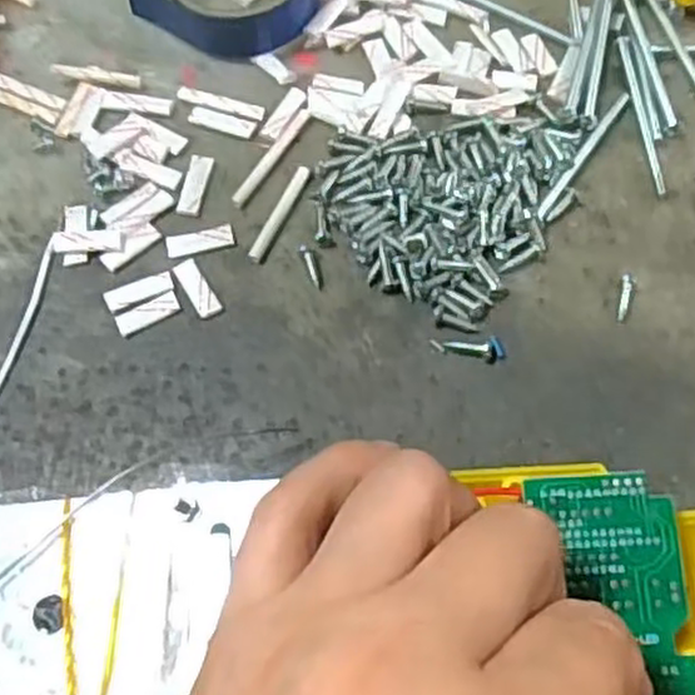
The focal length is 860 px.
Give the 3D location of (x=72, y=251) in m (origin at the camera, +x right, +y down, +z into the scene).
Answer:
(-0.087, -0.030, 0.269)

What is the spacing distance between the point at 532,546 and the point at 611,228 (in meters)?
0.14

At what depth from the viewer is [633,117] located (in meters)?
0.28

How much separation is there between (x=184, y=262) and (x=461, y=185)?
9.1 centimetres

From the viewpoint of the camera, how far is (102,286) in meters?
0.27

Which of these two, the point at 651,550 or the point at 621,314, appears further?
the point at 621,314

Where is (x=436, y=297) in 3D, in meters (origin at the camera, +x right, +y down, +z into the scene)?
(0.027, -0.015, 0.258)

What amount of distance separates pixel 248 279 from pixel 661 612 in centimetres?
14.8

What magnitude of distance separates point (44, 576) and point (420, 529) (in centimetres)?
10.4

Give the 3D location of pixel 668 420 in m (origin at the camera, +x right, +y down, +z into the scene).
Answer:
(0.092, 0.021, 0.246)

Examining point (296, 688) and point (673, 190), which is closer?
point (296, 688)

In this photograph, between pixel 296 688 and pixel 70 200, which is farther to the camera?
pixel 70 200

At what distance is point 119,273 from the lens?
0.27 meters

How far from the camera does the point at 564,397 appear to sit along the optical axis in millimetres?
250

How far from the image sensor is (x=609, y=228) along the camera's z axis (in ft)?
0.88

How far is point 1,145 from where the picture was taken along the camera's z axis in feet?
0.95

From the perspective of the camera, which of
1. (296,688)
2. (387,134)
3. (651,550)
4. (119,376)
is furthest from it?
(387,134)

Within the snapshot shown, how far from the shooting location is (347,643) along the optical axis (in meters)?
0.14

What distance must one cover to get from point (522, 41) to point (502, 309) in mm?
104

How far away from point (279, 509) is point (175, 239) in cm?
12.6

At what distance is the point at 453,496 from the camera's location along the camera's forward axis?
16.7 cm

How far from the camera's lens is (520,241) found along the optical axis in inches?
10.39

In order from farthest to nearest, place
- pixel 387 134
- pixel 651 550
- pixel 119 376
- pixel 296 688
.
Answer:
1. pixel 387 134
2. pixel 119 376
3. pixel 651 550
4. pixel 296 688
